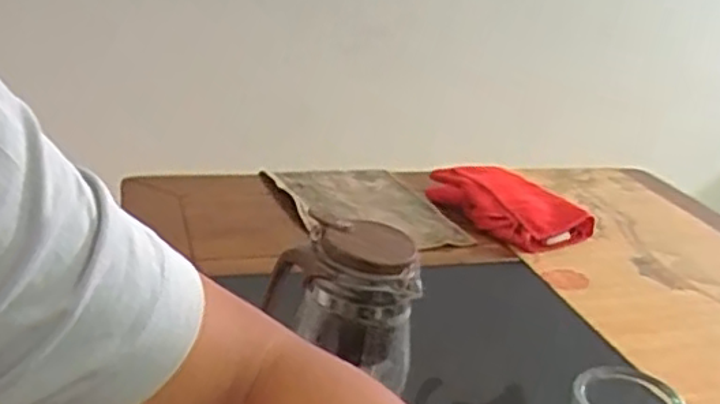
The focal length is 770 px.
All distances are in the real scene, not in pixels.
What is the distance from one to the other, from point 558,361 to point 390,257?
1.024 ft

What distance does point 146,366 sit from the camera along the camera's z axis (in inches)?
11.37

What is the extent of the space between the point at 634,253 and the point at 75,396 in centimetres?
74.9

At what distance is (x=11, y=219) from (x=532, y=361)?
62.8 cm

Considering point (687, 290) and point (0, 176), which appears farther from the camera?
point (687, 290)

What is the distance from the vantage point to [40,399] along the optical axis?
0.274 meters

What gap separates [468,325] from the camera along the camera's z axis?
2.747ft

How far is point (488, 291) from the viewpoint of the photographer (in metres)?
0.833

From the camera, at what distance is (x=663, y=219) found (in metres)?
1.007

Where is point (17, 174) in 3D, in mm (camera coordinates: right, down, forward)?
(-117, -10, 261)

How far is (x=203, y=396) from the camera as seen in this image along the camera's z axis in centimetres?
32.2

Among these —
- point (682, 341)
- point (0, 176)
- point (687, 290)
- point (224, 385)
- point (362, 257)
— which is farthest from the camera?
point (687, 290)

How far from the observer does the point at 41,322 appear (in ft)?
0.874

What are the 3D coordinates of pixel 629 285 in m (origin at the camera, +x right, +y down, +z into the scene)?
(0.285, 0.089, 0.811)

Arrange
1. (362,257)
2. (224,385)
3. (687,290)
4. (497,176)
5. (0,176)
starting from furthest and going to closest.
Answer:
(497,176) > (687,290) > (362,257) > (224,385) > (0,176)

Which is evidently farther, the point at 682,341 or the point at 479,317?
the point at 479,317

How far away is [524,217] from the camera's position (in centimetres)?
89.5

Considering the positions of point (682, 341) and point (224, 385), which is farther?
point (682, 341)

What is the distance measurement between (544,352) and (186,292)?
0.542 metres

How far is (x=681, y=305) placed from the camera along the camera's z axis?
787 millimetres

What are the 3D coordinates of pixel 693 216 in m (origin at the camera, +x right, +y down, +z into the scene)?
(0.442, 0.019, 1.018)

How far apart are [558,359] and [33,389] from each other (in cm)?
59.5

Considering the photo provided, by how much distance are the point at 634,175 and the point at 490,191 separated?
0.344 m
